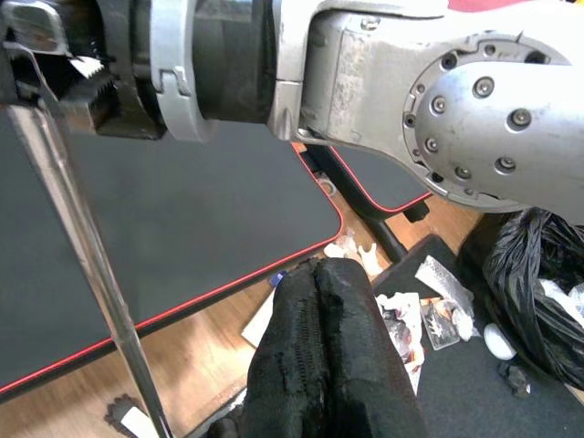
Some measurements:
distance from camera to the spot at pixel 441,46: 116 mm
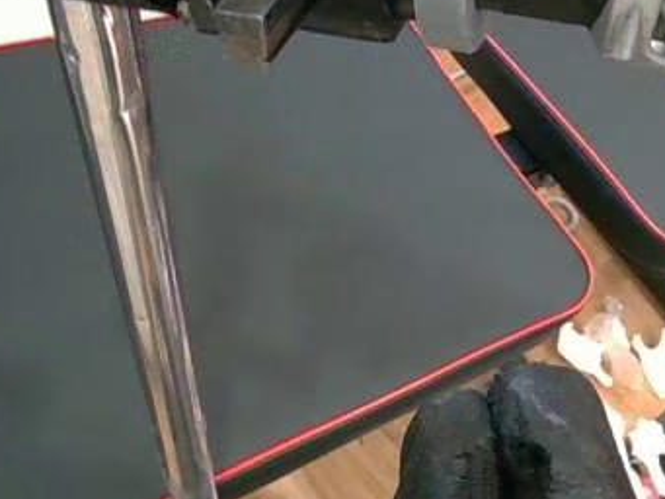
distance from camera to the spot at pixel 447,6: 154 mm
